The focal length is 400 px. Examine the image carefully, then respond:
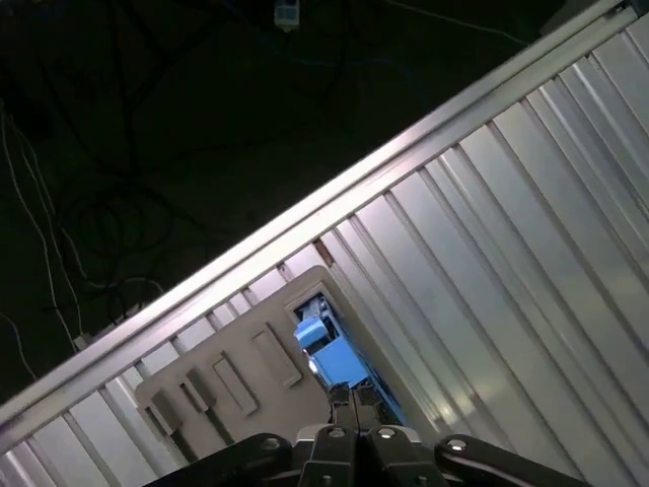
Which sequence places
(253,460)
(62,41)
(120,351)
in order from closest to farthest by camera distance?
(253,460), (120,351), (62,41)

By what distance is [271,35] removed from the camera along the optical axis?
3.941 feet

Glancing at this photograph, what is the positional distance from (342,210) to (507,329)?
0.631ft

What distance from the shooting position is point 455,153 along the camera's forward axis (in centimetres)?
38.0

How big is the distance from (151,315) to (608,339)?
1.418 feet

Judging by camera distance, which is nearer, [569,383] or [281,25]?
[569,383]

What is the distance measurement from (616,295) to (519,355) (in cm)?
11.1

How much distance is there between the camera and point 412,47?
1.224 m

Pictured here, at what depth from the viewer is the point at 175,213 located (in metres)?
1.195

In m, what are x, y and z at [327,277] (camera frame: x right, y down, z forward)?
(0.002, 0.026, 0.366)

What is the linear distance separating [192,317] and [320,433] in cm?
28.2

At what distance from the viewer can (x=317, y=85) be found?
121.1 centimetres

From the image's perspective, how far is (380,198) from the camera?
37.5 centimetres

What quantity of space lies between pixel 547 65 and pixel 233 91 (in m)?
0.994

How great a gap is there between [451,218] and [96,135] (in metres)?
1.177

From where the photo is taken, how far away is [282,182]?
120.5 centimetres

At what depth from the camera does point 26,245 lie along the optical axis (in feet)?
3.926

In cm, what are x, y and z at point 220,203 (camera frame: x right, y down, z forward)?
(-31.0, -13.4, 119.9)

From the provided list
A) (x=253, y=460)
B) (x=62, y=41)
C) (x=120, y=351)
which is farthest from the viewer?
(x=62, y=41)

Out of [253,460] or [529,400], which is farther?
[529,400]

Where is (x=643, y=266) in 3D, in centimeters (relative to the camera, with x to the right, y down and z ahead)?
(30.8, 1.7, 38.2)

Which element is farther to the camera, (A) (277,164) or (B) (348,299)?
(A) (277,164)

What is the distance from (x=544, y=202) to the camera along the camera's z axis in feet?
1.249
